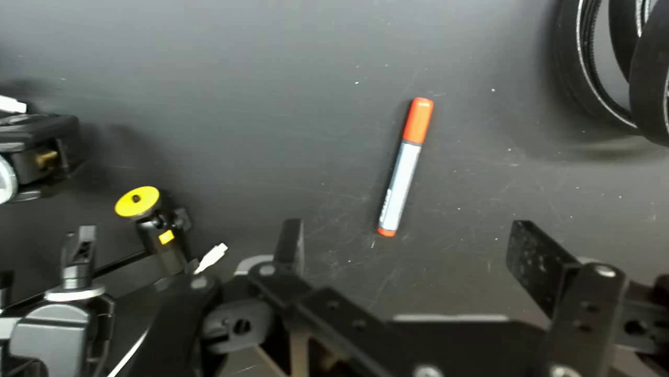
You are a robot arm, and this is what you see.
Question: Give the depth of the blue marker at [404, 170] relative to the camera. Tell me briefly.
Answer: Close to 34.4 centimetres.

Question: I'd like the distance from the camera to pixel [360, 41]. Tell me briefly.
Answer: About 31.7 centimetres.

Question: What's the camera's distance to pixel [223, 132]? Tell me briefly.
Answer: 33.6 centimetres or so.

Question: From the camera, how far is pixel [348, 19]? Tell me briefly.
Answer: Depth: 31.0 centimetres.

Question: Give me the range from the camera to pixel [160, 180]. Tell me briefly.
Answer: Around 34.8 centimetres.

